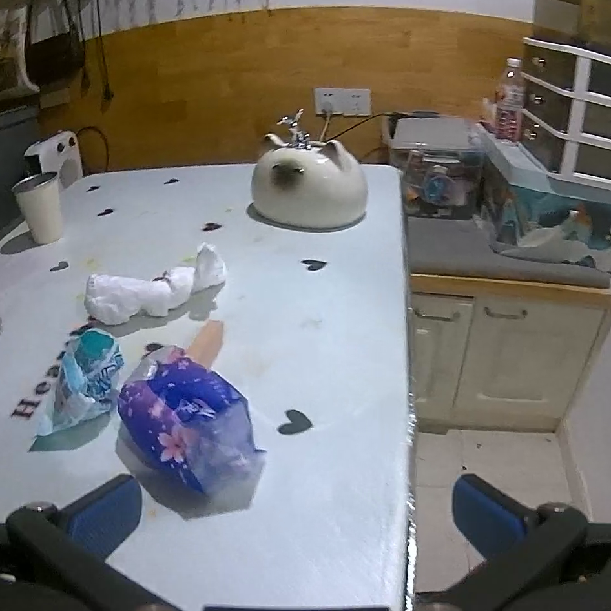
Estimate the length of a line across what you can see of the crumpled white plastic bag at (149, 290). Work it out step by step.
Real size ≈ 15.5 cm
Opposite edges: (85, 308), (225, 269)
Size in pixels = sqrt((225 - 85)^2 + (308 - 269)^2) = 145 px
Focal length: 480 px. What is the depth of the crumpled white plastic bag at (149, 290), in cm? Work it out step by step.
Depth = focal length * real size / size in pixels = 480 * 15.5 / 145 = 51.3 cm
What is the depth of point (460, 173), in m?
1.068
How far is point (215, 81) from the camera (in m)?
1.322
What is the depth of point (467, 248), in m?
1.036
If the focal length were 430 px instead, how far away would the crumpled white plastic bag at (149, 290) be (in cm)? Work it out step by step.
Depth = focal length * real size / size in pixels = 430 * 15.5 / 145 = 46.0 cm
